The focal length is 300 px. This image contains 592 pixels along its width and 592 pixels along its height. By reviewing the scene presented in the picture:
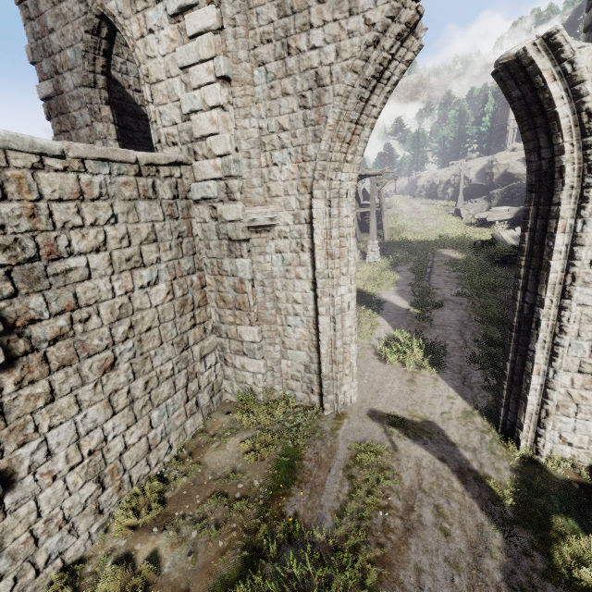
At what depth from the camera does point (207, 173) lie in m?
6.31

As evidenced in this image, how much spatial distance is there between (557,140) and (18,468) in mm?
8984

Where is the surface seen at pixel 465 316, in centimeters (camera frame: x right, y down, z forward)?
(595, 73, 1038)

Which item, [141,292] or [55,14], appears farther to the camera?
[55,14]

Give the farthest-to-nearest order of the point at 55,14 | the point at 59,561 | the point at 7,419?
the point at 55,14
the point at 59,561
the point at 7,419

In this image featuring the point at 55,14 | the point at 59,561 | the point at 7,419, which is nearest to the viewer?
the point at 7,419

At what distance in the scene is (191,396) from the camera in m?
7.11

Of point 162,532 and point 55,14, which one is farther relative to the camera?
point 55,14

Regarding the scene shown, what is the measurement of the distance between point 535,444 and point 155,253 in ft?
26.7

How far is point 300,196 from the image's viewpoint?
611 cm

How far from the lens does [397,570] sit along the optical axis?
426 cm

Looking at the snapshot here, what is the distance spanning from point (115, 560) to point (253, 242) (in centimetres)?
619

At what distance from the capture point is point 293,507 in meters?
5.26

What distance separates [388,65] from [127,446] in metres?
8.28

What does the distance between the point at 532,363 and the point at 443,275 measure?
9853 mm

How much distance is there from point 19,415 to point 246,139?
598 cm

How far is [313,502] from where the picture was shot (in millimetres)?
5258

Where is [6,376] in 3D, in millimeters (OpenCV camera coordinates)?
(-3914, 1083, 4008)

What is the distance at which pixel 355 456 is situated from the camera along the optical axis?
598 cm

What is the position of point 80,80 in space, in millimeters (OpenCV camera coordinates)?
(-5214, -5236, 7176)

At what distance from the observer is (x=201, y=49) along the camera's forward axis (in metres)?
5.56

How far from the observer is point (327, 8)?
4.97 metres

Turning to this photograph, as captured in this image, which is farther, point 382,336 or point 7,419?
point 382,336
